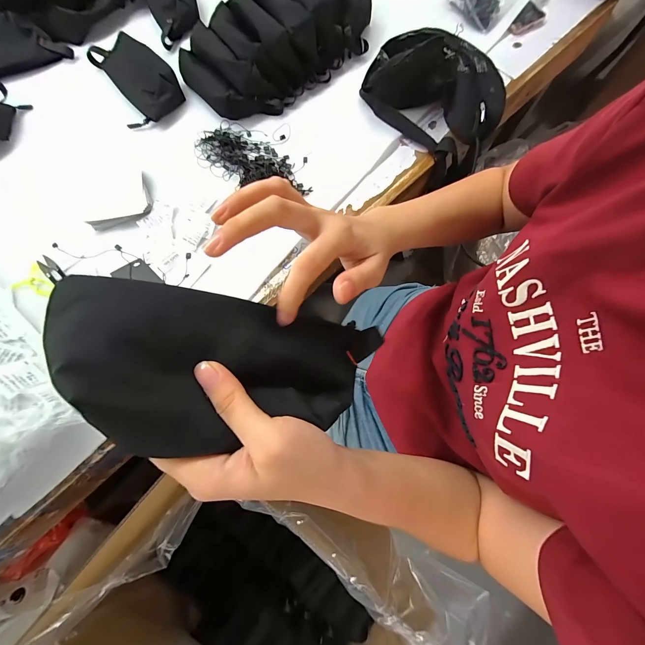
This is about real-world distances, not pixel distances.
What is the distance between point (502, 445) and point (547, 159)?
26.0 centimetres

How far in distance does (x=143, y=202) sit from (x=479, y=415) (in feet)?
1.84

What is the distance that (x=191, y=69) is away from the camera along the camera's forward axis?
0.51 metres

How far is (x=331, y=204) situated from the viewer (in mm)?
486

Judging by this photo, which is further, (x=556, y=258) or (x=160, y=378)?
(x=556, y=258)

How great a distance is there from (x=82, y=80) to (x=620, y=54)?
2.29 meters

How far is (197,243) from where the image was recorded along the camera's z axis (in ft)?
1.52

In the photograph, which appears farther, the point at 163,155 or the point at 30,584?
the point at 30,584

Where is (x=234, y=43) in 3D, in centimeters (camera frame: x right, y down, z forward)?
(-14.7, -46.7, 48.1)

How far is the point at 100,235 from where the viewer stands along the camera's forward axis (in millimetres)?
471

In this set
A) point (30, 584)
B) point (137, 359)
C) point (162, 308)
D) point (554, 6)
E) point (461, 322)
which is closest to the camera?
point (137, 359)

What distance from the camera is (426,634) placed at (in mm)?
461

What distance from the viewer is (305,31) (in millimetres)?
486

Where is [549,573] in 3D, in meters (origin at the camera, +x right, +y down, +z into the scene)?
(0.139, 0.153, 0.174)

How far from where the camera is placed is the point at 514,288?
0.22m

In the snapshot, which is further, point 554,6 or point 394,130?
point 554,6

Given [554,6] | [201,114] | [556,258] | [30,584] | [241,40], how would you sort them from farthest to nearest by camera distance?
[30,584] > [554,6] > [201,114] > [241,40] > [556,258]

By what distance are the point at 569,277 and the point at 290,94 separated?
1.849 ft

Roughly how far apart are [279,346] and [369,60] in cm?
65.7

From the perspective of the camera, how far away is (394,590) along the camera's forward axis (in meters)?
0.49

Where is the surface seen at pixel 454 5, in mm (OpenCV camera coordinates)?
(265, -635, 575)

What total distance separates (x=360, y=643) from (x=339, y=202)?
1.02m

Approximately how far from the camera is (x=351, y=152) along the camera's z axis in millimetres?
517
